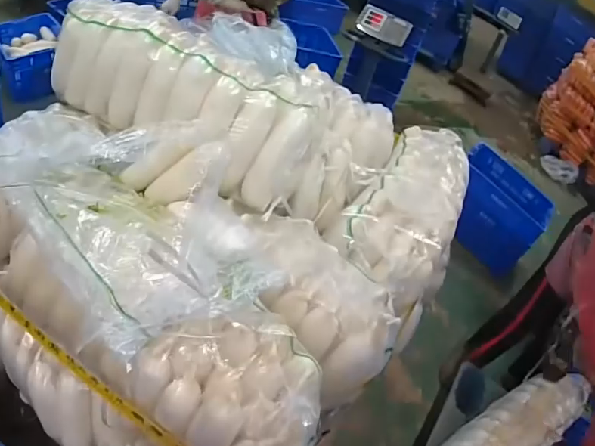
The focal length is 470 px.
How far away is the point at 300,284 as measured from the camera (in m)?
0.841

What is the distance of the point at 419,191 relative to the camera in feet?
3.969

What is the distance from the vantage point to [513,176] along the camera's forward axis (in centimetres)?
286.3

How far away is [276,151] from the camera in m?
0.959

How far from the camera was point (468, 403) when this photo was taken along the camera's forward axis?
1.750m
